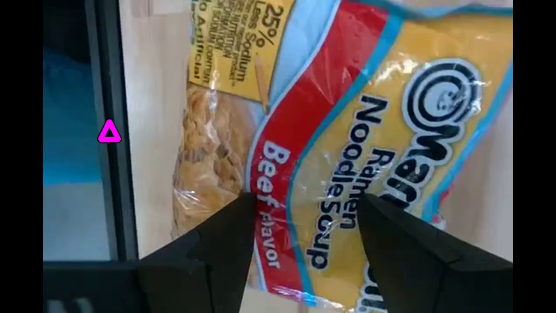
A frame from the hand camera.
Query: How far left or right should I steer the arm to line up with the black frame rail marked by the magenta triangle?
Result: 113 millimeters to the left
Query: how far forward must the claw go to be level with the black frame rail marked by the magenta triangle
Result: About 66 millimeters
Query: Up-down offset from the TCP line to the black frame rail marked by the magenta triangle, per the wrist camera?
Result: 12 millimeters up
